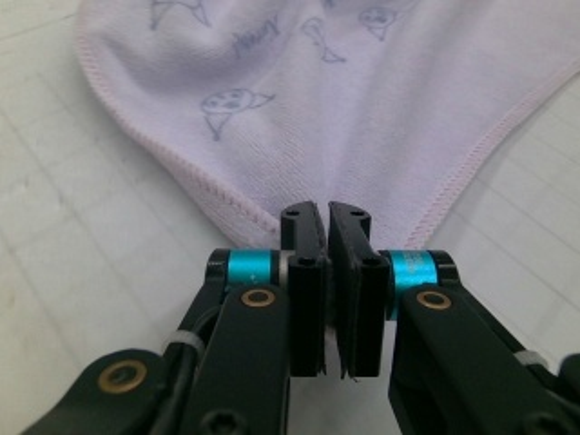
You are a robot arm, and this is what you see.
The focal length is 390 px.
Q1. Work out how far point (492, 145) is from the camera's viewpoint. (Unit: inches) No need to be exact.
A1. 6 in or so.

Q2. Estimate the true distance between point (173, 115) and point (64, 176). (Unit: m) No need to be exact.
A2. I get 0.04 m.

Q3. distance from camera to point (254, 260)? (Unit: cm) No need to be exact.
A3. I'd estimate 8 cm.

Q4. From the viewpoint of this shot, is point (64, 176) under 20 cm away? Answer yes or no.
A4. yes

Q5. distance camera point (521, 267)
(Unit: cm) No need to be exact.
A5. Close to 13 cm.

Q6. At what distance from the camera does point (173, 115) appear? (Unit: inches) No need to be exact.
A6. Around 5 in.

